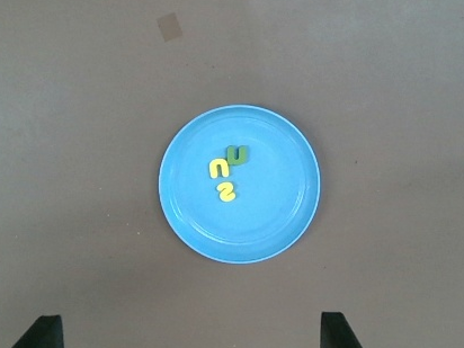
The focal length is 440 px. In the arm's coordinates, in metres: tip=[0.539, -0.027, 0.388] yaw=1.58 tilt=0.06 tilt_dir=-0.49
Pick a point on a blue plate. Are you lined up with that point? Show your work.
Blue plate: at (280, 223)
Spot straight below the gripper: (222, 165)
Error right in the image ≈ 0.072 m
Error up in the image ≈ -0.077 m
Image right, in the arm's axes = (cos(yaw), sin(yaw)) = (cos(1.58), sin(1.58)) = (-0.009, 1.000)
Image up, in the arm's axes = (-sin(yaw), cos(yaw)) = (-1.000, -0.009)
Move = error right × image right + error up × image up = 0.072 × (-0.009, 1.000) + (-0.077) × (-1.000, -0.009) = (0.076, 0.073) m
Goal = tip + move = (0.539, -0.027) + (0.076, 0.073) = (0.615, 0.046) m
Length of the move = √(0.076² + 0.073²) = 0.105 m
Lined up (within 0.02 m)? 0.105 ≥ 0.02, so no
